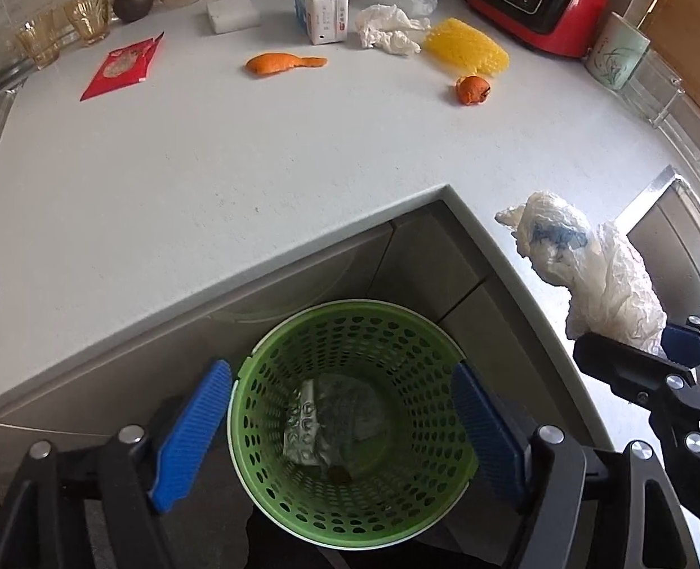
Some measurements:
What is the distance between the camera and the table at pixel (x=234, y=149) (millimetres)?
249 mm

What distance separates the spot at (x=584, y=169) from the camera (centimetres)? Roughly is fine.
30 cm

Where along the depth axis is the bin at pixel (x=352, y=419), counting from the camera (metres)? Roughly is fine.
0.56 m

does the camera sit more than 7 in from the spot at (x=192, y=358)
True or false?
true

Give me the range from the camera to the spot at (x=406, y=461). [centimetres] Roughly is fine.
49 cm

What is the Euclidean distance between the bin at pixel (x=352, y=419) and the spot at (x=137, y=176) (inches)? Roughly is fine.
19 in

